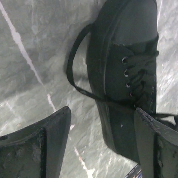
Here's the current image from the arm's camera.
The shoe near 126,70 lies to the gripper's right.
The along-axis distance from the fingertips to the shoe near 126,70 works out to 4.7 cm.
